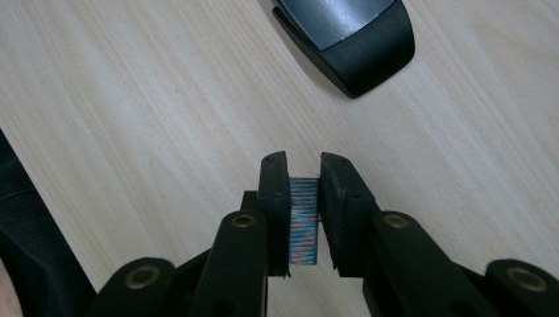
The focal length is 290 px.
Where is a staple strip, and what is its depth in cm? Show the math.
Pixel: (303, 218)
Opposite edges: (303, 177), (303, 264)
Size in pixels = 264 - 177 = 87 px
Real size: about 2.8 cm
Distance from the camera = focal length * real size / size in pixels = 290 * 2.8 / 87 = 9.3 cm
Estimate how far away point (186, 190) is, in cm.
15.2
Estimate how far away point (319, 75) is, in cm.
14.9
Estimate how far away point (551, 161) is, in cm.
13.8
